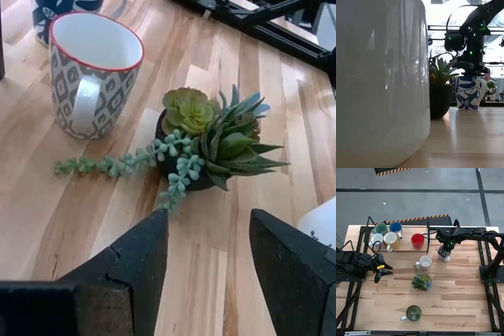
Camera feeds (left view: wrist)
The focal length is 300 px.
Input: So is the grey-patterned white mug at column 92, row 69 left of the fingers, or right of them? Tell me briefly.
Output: Easy: left.
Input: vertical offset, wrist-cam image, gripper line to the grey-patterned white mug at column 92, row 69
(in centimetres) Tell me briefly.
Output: 4.9 centimetres up in the wrist view.
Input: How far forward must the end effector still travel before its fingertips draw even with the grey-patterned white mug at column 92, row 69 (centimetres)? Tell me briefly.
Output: 16.4 centimetres or so.
